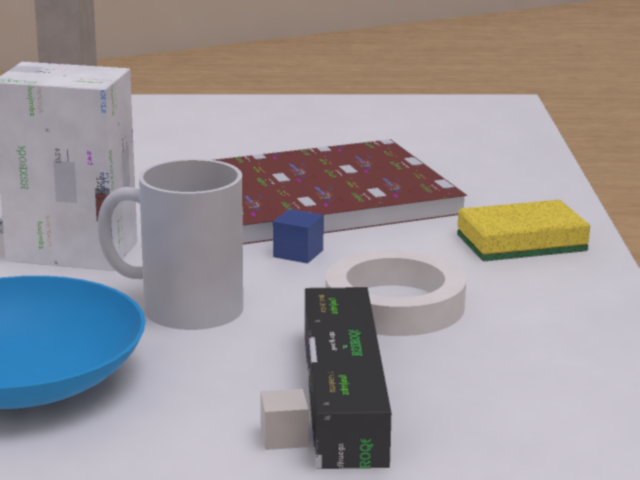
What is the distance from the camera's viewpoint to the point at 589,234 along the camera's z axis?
1.22 m

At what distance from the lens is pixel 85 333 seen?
1.04 metres

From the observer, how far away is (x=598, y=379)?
100.5 centimetres

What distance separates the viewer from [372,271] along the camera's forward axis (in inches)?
44.97

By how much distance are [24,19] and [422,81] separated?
1.24 meters

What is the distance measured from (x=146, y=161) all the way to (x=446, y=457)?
2.016ft

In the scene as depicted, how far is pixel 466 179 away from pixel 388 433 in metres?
0.54

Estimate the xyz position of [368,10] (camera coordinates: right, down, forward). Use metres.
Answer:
(0.169, -0.799, 5.015)

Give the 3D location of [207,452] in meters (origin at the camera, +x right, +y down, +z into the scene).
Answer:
(-0.071, 0.134, 0.909)

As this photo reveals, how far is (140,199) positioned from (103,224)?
1.85 inches

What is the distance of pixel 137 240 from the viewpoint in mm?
1234

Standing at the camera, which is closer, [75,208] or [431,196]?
[75,208]

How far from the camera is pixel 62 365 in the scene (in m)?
1.01

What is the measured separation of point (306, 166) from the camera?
1.36m

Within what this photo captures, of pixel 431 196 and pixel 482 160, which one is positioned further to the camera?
pixel 482 160

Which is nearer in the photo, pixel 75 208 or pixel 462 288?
pixel 462 288

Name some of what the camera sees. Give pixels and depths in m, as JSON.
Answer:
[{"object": "box", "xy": [346, 380], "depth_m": 0.915}, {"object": "book", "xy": [342, 187], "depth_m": 1.307}]

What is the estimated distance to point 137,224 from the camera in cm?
126.8
